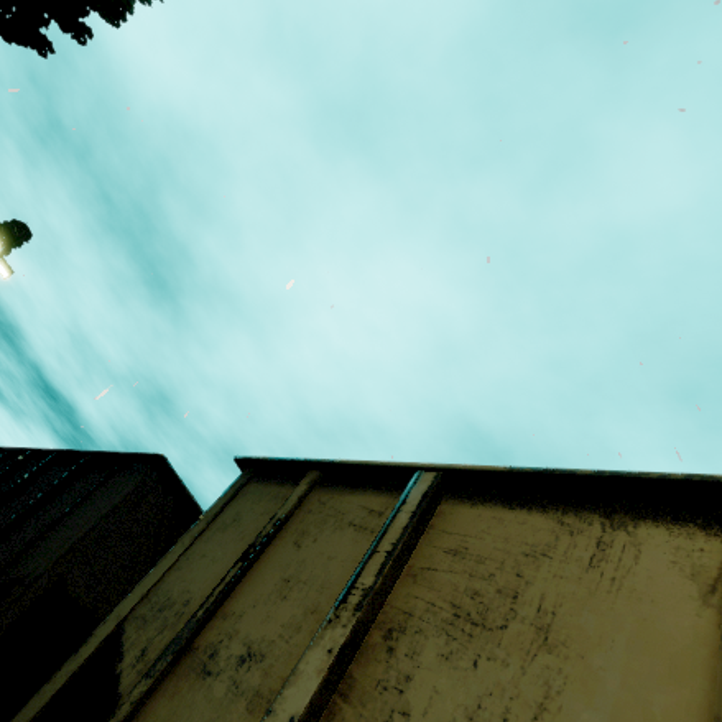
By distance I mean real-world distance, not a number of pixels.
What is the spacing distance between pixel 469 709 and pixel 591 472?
2.86 ft

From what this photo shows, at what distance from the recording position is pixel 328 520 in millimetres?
2653

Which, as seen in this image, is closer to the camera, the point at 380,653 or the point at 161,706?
the point at 380,653

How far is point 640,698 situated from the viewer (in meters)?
1.48

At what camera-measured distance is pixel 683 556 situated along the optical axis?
1.74 metres

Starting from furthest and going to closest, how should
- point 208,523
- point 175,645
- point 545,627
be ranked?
1. point 208,523
2. point 175,645
3. point 545,627

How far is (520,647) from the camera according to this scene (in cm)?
171

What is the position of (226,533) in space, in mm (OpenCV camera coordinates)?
(-774, 958, 2970)

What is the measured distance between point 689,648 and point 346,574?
1.19 meters

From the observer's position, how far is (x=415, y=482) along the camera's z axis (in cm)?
246

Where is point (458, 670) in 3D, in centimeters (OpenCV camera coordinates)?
(27, 93, 174)

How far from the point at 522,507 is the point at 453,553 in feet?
1.05

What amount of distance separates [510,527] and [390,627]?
57cm

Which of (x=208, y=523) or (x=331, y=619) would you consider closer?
(x=331, y=619)

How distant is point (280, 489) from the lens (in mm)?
3108

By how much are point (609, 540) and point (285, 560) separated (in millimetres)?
1379

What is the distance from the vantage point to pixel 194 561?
9.44ft

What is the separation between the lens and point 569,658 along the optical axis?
1.63 meters

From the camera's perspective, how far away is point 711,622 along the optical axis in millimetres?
1556

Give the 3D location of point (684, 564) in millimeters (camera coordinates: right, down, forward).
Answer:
(914, 579, 1713)

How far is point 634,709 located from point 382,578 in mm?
850

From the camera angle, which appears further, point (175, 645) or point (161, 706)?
point (175, 645)

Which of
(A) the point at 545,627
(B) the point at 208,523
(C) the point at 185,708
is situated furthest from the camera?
(B) the point at 208,523
